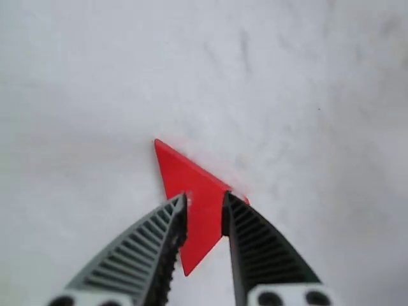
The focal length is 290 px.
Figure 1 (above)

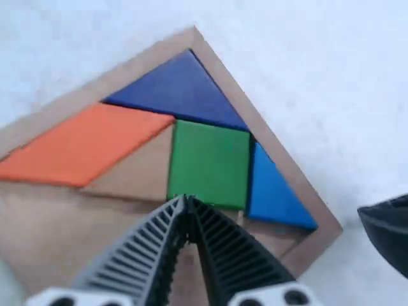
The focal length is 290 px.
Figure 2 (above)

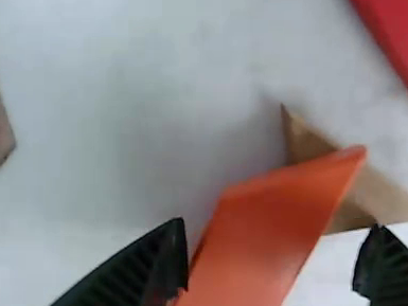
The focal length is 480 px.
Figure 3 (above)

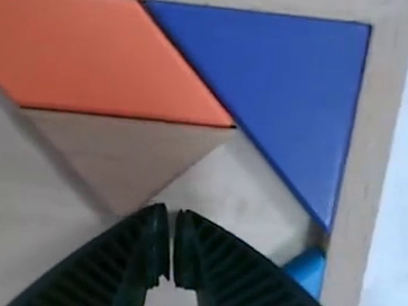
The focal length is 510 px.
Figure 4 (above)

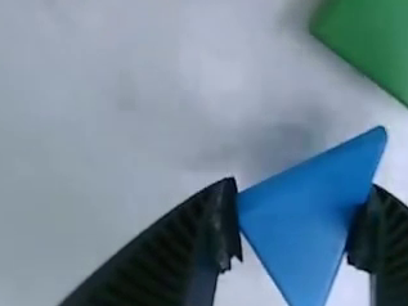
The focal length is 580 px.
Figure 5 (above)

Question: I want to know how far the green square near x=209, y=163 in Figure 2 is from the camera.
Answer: Somewhere near 0.14 m.

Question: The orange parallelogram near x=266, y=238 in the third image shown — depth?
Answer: It's about 0.12 m away.

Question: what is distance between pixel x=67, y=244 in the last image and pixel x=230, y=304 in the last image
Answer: My estimate is 0.04 m.

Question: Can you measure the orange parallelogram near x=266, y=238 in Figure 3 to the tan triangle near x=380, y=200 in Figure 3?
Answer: I'd say 0.03 m.

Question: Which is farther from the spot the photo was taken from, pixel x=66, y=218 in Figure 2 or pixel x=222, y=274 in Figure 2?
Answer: Pixel x=66, y=218 in Figure 2 sits farther back.

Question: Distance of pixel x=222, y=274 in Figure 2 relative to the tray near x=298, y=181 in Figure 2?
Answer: Just about 0.08 m.

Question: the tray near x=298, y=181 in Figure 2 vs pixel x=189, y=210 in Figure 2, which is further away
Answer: I think the tray near x=298, y=181 in Figure 2.

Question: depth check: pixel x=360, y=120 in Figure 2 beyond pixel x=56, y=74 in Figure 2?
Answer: yes

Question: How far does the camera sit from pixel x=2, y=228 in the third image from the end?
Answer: Roughly 0.14 m from the viewpoint.

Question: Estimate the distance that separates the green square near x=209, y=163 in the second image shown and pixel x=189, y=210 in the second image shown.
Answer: About 0.03 m, straight-line.

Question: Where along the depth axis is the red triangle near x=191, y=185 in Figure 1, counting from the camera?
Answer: Somewhere near 0.16 m.

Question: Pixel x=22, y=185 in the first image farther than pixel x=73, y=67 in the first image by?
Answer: 0.03 m more distance.

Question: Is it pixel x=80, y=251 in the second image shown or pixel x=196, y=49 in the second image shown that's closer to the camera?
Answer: Looks like pixel x=80, y=251 in the second image shown.

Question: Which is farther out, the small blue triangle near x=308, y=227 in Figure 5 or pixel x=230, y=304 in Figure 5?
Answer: Probably pixel x=230, y=304 in Figure 5.

